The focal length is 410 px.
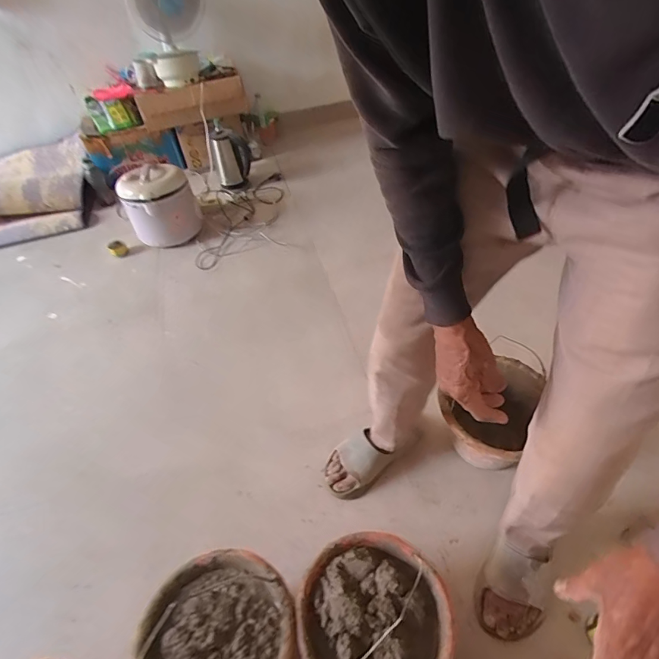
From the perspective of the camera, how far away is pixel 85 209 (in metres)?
2.02

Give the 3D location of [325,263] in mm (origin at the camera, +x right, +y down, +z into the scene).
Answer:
(-14, -239, 1474)

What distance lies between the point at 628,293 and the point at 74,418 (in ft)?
4.49

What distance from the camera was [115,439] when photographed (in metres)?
1.24

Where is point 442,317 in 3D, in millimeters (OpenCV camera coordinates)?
(134, -14, 484)

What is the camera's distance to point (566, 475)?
1.616 ft

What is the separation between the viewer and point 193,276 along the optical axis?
1601mm

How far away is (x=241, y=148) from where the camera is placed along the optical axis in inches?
74.83

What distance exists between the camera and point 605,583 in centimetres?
38.2

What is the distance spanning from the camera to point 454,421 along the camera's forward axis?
85.4 cm

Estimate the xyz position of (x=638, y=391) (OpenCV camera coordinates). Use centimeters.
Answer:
(31.5, 6.3, 41.7)

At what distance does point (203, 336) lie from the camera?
148.5cm

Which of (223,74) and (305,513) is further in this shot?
(223,74)

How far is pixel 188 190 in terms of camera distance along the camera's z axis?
5.263 feet

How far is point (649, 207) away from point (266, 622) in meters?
0.76

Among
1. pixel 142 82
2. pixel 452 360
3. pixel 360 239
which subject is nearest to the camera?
pixel 452 360

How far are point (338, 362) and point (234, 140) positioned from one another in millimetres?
1226

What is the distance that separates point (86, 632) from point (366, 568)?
0.59 m

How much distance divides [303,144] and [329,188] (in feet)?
1.33

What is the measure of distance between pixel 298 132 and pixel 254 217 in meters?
0.57

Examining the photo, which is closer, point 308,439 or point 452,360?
point 452,360

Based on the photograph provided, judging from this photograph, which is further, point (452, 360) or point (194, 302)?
point (194, 302)

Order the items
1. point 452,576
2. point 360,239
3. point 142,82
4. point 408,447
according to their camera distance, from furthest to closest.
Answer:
point 142,82 > point 360,239 > point 408,447 > point 452,576
